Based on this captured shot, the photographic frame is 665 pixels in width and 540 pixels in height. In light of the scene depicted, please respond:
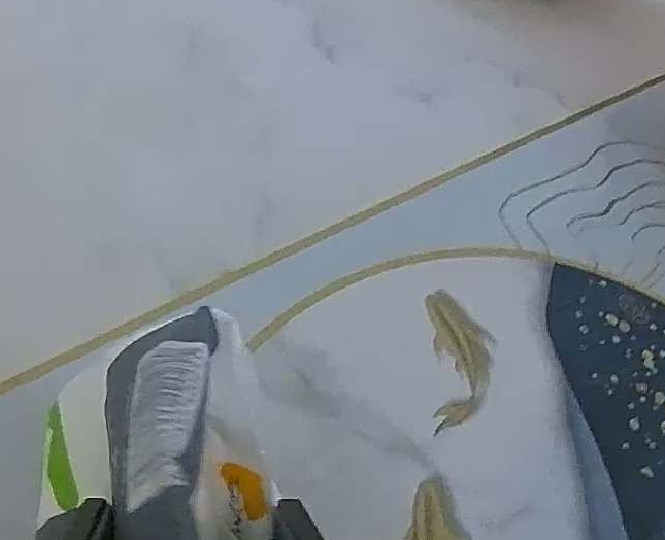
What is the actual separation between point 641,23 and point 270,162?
280mm

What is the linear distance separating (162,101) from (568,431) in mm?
198

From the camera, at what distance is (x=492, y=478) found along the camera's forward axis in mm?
221

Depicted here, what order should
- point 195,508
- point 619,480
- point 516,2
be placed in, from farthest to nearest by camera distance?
point 516,2 → point 619,480 → point 195,508

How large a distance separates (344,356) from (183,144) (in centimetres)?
10.7

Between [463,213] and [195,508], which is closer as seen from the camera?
[195,508]

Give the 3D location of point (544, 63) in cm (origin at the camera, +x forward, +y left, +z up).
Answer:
(38.6, -11.4, 11.0)

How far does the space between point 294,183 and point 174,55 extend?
3.60 inches

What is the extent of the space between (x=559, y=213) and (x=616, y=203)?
0.100ft

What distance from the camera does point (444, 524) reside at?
207 mm

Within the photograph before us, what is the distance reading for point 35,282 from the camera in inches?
8.86

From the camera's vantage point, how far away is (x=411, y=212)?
29.3cm

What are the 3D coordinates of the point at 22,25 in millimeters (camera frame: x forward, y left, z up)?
(317, 137, 115)

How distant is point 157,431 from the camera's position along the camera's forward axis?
0.429 ft

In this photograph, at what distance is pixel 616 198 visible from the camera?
32.1 centimetres

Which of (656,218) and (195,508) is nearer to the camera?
(195,508)

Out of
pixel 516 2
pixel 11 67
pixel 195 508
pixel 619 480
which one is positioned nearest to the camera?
pixel 195 508

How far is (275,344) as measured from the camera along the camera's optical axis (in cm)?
23.3

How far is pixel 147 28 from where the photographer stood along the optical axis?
1.099 ft

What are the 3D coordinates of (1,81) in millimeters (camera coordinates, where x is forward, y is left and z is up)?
(287, 132, 80)

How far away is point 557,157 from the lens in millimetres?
336

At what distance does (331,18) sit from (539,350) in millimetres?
209

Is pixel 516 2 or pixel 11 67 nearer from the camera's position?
pixel 11 67
